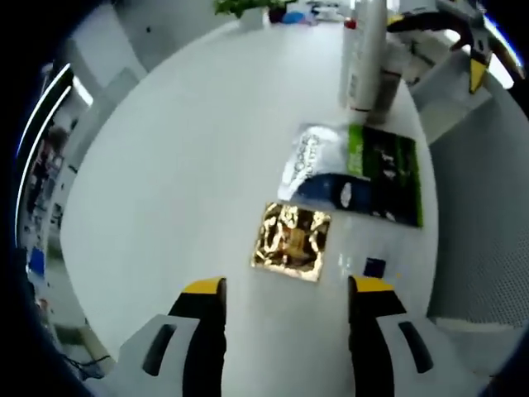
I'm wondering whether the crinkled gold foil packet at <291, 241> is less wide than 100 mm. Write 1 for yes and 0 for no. 1
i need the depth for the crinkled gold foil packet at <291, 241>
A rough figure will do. Approx. 6 in.
